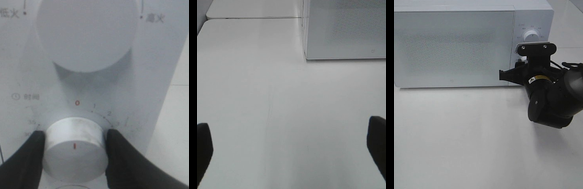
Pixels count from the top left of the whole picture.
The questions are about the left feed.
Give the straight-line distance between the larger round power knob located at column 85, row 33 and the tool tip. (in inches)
2.7 in.
